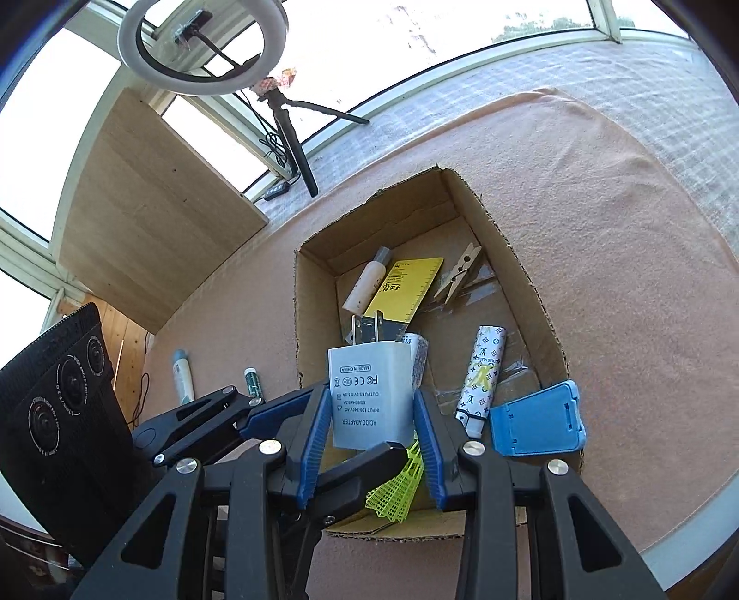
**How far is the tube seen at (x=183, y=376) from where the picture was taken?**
approximately 42.3 centimeters

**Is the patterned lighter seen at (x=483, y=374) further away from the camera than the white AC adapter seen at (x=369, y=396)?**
yes

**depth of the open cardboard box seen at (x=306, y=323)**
approximately 24.3 centimeters

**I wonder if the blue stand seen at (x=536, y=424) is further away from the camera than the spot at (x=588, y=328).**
no

